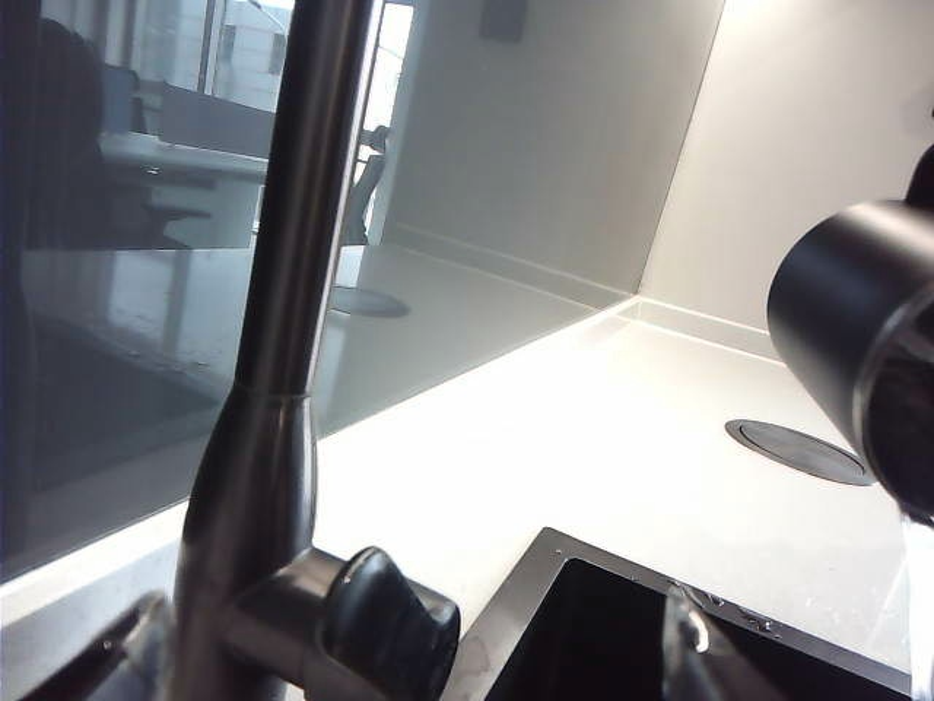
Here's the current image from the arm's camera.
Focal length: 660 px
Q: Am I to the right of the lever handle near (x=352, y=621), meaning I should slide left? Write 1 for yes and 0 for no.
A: 1
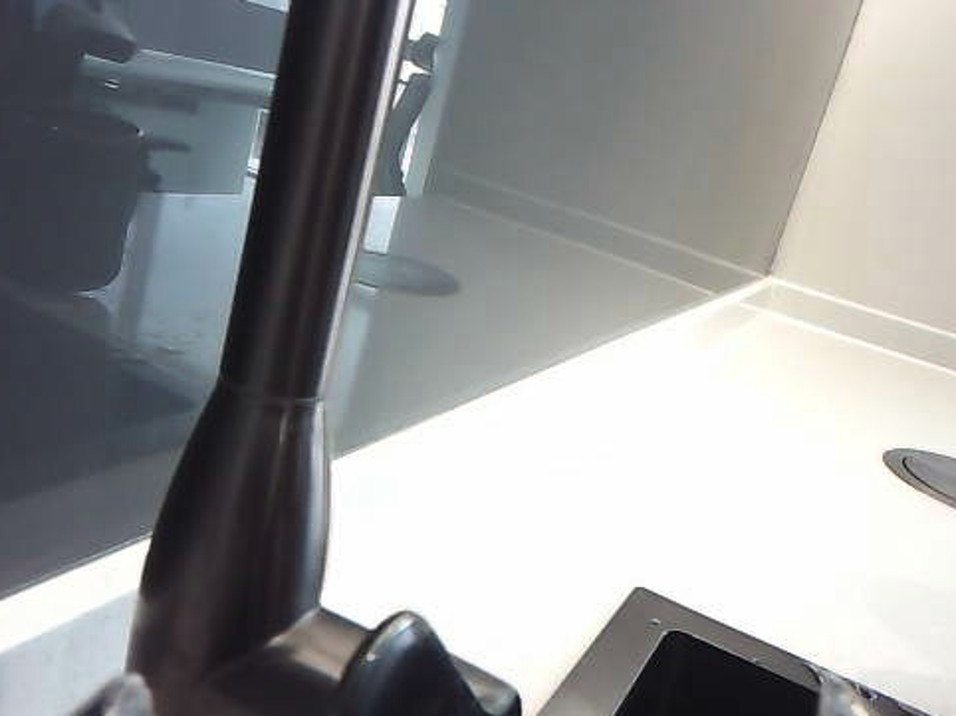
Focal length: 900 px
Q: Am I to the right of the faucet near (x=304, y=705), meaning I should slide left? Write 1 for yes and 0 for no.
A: 1
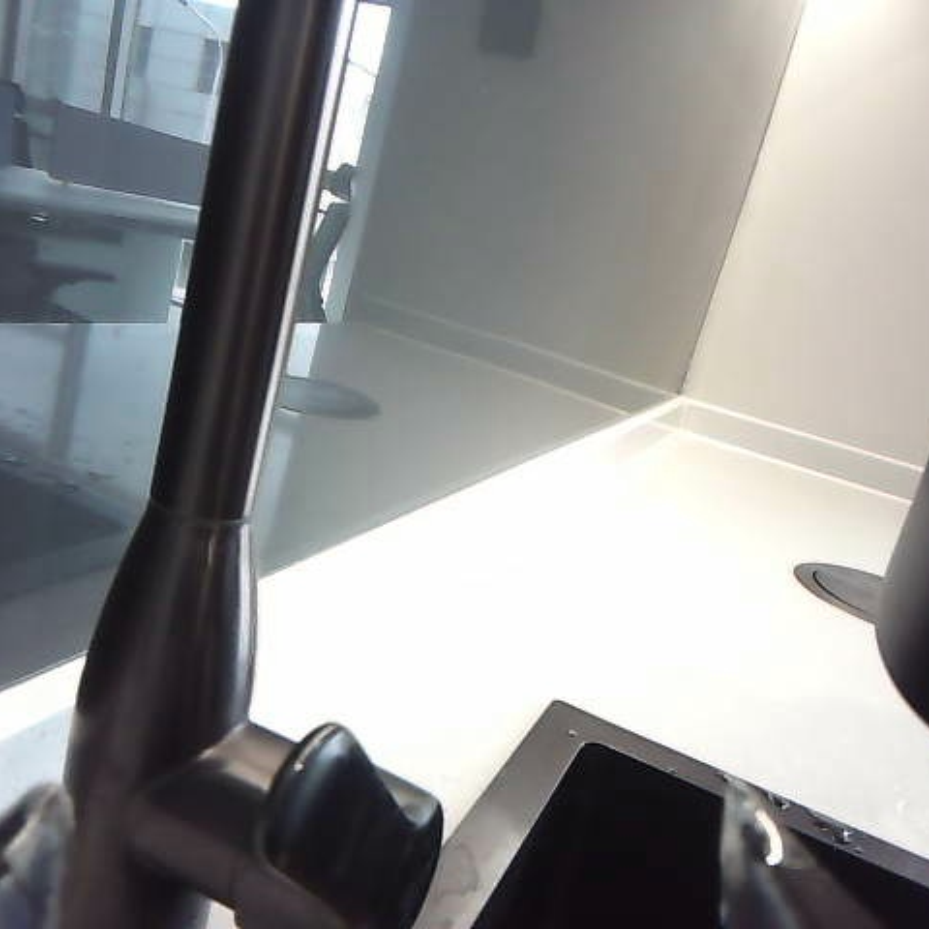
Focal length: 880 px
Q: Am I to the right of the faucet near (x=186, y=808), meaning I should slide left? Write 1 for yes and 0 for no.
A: 1
